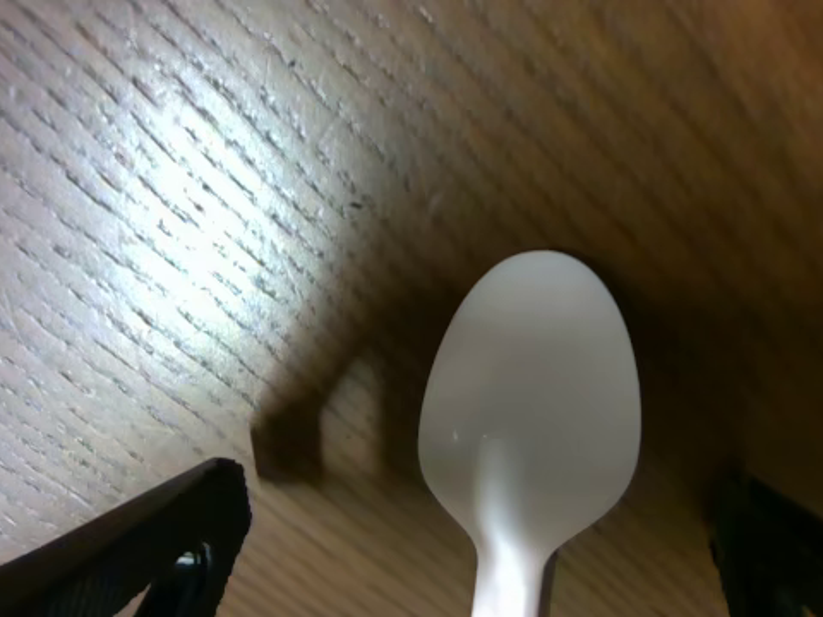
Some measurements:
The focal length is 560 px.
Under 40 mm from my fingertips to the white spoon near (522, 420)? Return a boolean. true
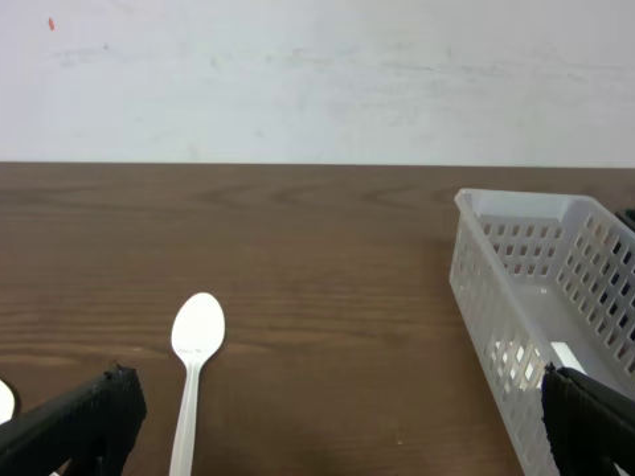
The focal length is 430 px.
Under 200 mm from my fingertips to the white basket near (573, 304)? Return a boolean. false
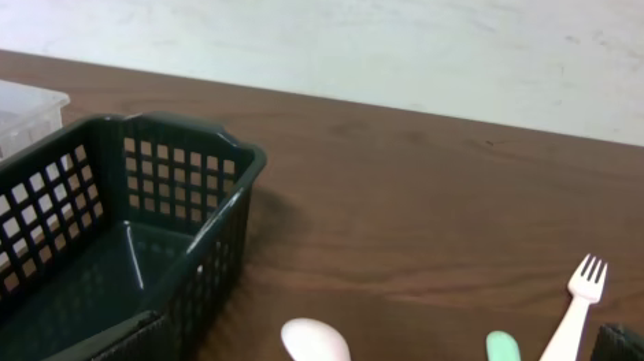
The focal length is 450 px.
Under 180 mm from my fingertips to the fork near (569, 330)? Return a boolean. false
